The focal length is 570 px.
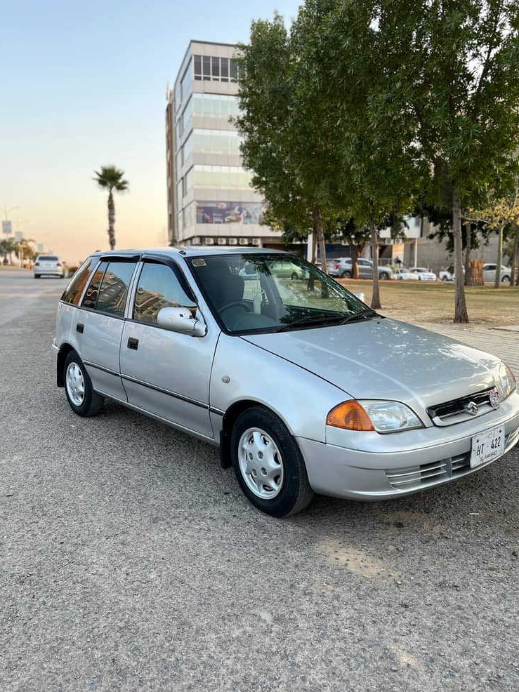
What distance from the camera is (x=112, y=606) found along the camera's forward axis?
8.48 feet

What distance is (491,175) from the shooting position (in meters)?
11.3

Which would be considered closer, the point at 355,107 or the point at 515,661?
the point at 515,661

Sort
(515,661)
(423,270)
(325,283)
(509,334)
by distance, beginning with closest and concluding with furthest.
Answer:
(515,661) < (325,283) < (509,334) < (423,270)

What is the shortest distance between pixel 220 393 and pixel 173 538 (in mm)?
914

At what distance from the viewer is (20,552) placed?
3049 millimetres

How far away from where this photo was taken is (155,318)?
4.32 metres

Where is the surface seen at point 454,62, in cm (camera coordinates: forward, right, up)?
(1066, 363, 530)

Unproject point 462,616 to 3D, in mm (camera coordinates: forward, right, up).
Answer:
(2529, 897, -1197)

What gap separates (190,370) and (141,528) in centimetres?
107

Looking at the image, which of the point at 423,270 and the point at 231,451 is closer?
the point at 231,451

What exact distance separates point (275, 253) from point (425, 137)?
8283 mm

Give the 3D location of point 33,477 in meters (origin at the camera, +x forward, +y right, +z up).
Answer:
(4.08, -1.63, -0.95)

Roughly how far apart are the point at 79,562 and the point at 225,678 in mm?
1142

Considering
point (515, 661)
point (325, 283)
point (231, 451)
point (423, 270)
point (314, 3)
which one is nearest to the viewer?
point (515, 661)

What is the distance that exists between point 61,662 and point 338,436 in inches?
63.8

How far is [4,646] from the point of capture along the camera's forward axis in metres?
2.32

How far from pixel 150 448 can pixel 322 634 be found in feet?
8.55

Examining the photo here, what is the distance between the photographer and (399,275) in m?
52.8

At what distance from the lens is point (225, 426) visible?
363 centimetres

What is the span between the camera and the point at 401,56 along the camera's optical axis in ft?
37.6

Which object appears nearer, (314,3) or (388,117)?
(388,117)

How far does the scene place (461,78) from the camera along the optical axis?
11059mm
